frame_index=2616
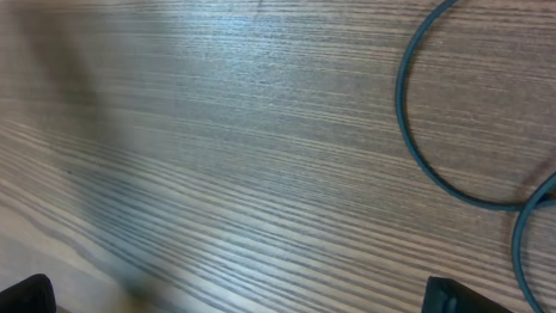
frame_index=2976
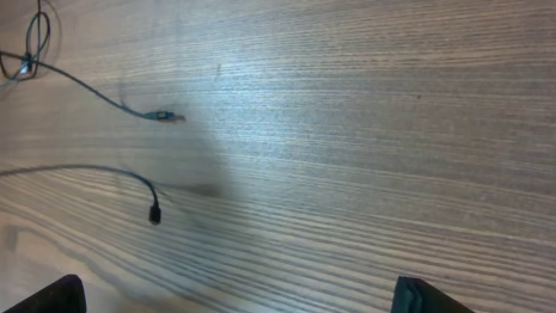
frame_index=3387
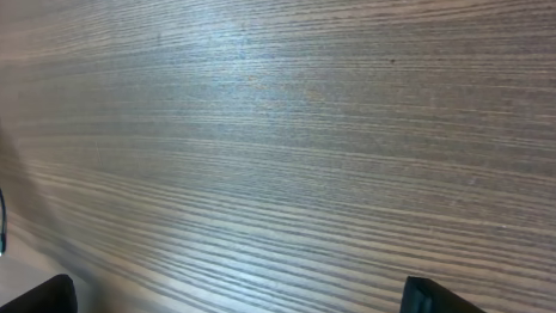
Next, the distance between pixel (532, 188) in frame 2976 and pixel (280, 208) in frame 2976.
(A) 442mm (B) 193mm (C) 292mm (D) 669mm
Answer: (B) 193mm
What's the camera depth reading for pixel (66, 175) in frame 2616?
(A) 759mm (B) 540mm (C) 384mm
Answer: (C) 384mm
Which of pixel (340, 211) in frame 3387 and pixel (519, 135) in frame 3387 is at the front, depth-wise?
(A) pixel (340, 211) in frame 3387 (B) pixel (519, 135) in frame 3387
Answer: (B) pixel (519, 135) in frame 3387
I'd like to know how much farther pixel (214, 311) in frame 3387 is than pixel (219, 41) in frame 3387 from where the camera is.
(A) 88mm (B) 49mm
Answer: (B) 49mm
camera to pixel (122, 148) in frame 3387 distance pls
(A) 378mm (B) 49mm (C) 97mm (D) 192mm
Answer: (A) 378mm
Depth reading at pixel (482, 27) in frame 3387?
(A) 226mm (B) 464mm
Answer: (A) 226mm
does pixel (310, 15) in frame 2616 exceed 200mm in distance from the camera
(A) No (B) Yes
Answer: (B) Yes
